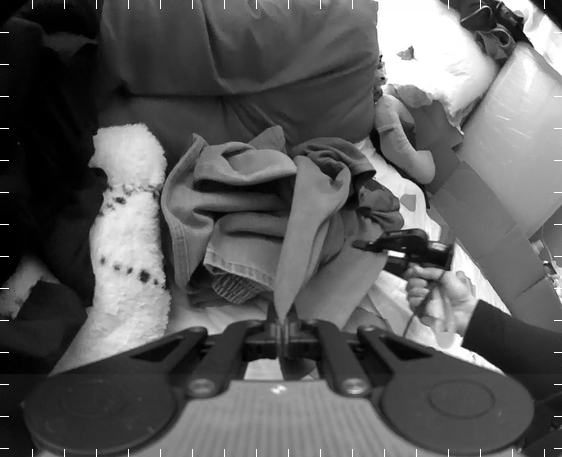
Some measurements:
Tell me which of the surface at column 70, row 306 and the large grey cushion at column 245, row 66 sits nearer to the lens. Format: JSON {"answer": "surface at column 70, row 306"}
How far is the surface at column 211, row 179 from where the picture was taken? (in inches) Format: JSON {"answer_in": 13.0}
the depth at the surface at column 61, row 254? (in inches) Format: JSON {"answer_in": 5.9}
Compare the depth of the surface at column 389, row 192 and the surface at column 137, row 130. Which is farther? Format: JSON {"answer": "surface at column 389, row 192"}
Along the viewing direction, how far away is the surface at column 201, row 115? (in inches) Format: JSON {"answer_in": 14.9}
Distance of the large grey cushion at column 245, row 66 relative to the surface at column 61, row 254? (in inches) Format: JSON {"answer_in": 15.3}
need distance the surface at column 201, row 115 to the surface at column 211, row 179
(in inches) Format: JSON {"answer_in": 5.7}
